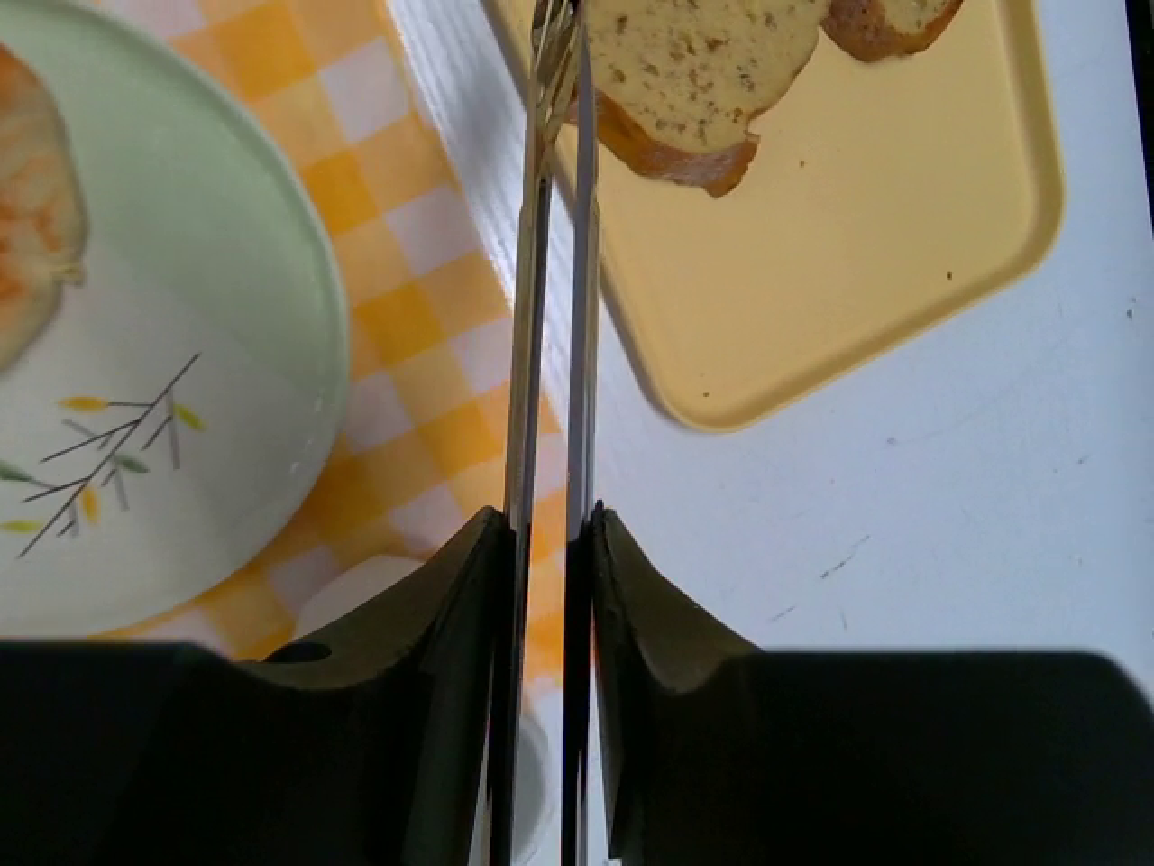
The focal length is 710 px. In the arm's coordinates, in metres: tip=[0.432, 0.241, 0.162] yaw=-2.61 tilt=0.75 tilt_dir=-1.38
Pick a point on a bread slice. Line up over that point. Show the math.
Bread slice: pixel (871, 27)
Where the gripper would land: (547, 522)
Offset right in the picture ≈ 0.162 m
Offset up in the picture ≈ 0.154 m
Picture right, in the arm's axes = (cos(yaw), sin(yaw)) = (cos(-2.61), sin(-2.61)) = (-0.862, -0.507)
Picture up, in the arm's axes = (-sin(yaw), cos(yaw)) = (0.507, -0.862)
Move = offset right * picture right + offset up * picture up = 0.162 * (-0.862, -0.507) + 0.154 * (0.507, -0.862) = (-0.062, -0.215) m
Target = tip + move = (0.432, 0.241) + (-0.062, -0.215) = (0.370, 0.026) m
Length of the move = sqrt((-0.062)^2 + (-0.215)^2) = 0.224 m
Lined up before moving (within 0.02 m)? 0.224 >= 0.02, so no
